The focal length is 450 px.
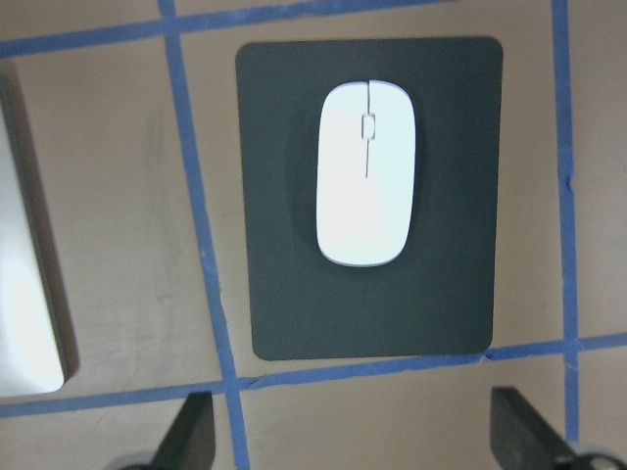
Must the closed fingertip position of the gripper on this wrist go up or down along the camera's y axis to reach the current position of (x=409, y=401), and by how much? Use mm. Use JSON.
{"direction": "down", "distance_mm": 60}

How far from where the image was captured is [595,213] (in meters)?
0.30

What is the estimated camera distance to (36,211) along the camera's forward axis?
29.2 cm

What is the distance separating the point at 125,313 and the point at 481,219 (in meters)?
0.25

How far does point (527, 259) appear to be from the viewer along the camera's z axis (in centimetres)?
30.5

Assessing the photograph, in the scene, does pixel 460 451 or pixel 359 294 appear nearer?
pixel 359 294

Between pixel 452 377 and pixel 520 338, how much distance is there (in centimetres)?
5.5

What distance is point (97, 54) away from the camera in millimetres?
278

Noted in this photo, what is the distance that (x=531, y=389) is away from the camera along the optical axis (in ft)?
1.05

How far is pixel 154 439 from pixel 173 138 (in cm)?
21.1

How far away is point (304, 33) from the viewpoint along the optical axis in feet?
0.92

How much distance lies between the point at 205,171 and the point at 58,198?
0.10 meters

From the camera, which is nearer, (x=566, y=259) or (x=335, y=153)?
(x=335, y=153)

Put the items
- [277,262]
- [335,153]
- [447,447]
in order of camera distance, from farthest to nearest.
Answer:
1. [447,447]
2. [277,262]
3. [335,153]

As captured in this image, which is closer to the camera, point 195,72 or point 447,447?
point 195,72

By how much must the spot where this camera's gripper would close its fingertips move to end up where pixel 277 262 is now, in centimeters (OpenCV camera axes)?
(-3.9, -3.9, 14.2)

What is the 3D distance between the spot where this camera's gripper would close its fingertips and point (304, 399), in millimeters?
171

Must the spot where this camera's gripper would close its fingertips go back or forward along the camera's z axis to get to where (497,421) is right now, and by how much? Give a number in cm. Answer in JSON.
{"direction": "back", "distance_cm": 1.9}

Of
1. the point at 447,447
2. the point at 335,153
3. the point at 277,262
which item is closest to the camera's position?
the point at 335,153

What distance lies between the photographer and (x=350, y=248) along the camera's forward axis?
0.29 meters

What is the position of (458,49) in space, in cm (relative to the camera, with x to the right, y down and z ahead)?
(8.6, -11.4, 28.2)

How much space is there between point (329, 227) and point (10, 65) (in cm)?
22.2

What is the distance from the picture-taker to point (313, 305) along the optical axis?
1.006 ft

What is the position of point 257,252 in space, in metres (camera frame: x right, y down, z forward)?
(-0.041, 0.013, 0.300)

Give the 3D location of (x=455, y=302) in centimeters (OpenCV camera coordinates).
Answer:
(9.2, 4.8, 30.8)

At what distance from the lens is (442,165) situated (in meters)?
0.29

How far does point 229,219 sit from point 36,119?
135 millimetres
